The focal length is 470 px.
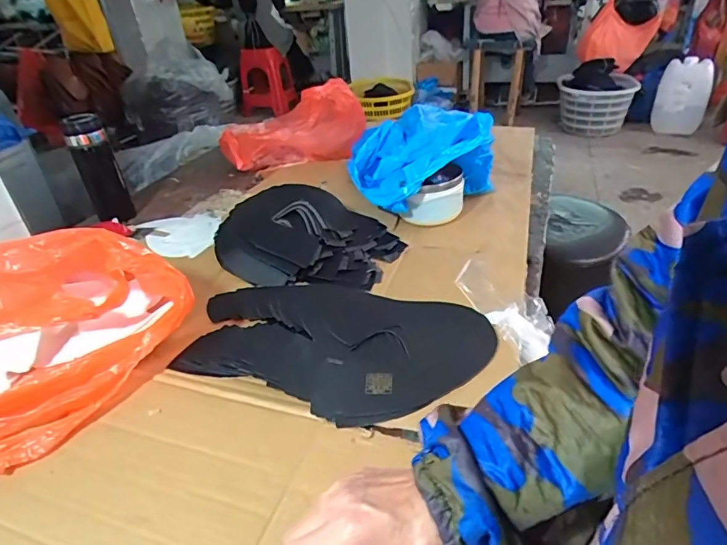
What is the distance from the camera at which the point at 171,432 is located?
482mm

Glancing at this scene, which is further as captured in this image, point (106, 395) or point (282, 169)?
point (282, 169)

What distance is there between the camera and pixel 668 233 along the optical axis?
1.029ft

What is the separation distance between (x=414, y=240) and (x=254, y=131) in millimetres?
508

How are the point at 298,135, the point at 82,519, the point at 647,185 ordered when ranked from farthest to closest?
the point at 647,185, the point at 298,135, the point at 82,519

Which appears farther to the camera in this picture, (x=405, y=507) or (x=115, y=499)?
(x=115, y=499)

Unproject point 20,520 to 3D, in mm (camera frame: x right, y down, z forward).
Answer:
(-301, 217, 410)

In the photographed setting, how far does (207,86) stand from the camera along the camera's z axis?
98.04 inches

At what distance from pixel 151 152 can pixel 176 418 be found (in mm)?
1181

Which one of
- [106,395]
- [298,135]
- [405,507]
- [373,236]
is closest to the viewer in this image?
[405,507]

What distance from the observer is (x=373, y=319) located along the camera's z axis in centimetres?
58.0

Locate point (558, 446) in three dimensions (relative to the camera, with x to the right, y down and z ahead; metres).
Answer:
(0.128, 0.115, 0.308)

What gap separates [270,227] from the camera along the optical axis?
0.732 meters

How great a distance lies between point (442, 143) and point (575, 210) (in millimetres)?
537

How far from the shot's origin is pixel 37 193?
1.336m

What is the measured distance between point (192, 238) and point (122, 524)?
0.501 meters

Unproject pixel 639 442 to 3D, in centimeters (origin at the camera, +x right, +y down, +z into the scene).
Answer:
(11.4, 7.0, 19.3)

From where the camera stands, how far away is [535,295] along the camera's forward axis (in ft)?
2.149

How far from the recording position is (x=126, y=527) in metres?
0.400

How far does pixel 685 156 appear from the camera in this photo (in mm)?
2417

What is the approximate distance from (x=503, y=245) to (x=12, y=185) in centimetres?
129.6

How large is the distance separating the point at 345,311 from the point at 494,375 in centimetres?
19.9

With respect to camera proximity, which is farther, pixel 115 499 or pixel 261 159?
pixel 261 159
